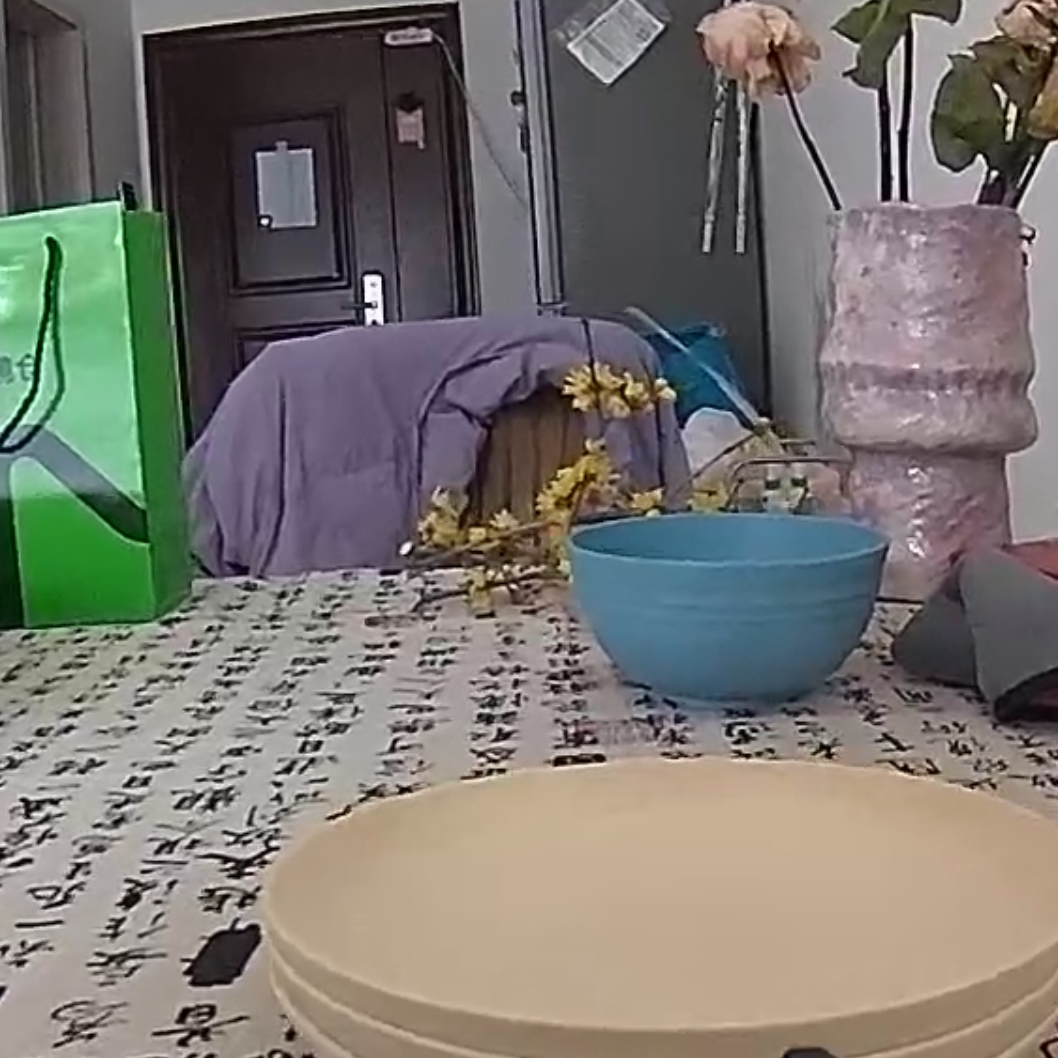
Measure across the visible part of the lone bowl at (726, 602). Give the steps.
True size ≈ 12.8 cm
Edges: (575, 608), (874, 608)
Size in the image = 874 - 575 = 299 px
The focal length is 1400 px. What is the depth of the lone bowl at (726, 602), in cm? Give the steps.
Depth = focal length · true size / size in the image = 1400 · 12.8 / 299 = 59.9 cm
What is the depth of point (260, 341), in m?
4.996
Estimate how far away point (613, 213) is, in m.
3.126
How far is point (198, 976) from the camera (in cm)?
37.9
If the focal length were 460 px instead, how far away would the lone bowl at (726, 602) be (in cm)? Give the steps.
Depth = focal length · true size / size in the image = 460 · 12.8 / 299 = 19.7 cm
